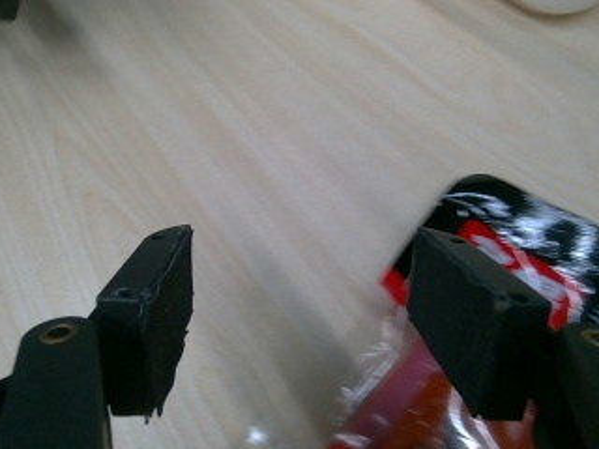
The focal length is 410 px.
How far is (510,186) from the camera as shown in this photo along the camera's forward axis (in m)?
0.16

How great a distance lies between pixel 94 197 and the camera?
173 millimetres

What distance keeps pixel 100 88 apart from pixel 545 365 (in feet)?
0.71

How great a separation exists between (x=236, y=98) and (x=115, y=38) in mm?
88

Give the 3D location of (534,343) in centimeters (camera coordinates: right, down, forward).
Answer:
(3.8, 2.0, 7.1)

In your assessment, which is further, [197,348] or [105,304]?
[197,348]

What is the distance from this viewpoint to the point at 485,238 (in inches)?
5.98

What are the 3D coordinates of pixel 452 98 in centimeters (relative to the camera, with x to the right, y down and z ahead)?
(6.9, -5.7, 19.1)

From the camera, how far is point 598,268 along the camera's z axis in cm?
14.6

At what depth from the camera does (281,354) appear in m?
0.14

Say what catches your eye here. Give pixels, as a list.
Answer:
- packet (521, 272)

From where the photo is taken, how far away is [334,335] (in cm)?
14.5

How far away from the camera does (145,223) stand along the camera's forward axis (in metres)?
0.17

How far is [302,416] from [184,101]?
5.90 inches

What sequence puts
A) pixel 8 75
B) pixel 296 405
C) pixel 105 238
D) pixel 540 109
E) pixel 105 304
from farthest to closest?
pixel 8 75 → pixel 540 109 → pixel 105 238 → pixel 296 405 → pixel 105 304

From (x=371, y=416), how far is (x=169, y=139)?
0.14 m

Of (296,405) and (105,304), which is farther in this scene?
(296,405)

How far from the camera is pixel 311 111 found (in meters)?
0.19
